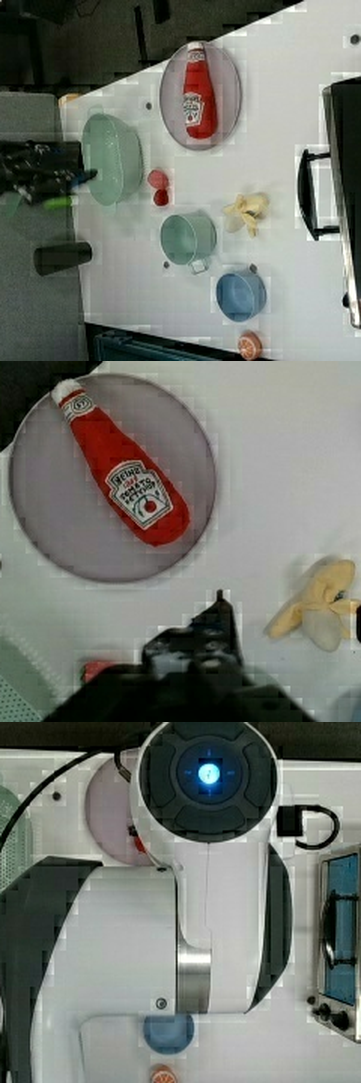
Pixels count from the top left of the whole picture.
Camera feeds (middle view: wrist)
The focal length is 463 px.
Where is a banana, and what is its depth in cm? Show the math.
Pixel: (316, 605)
Edges: (304, 591), (349, 634)
Apparent size = sqrt((349 - 304)**2 + (634 - 591)**2) = 62 px
True size ~ 7.9 cm
Distance from the camera = focal length * true size / apparent size = 463 * 7.9 / 62 = 59.0 cm
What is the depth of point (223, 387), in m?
0.566
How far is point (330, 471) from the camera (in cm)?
56.9
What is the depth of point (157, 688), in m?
0.106
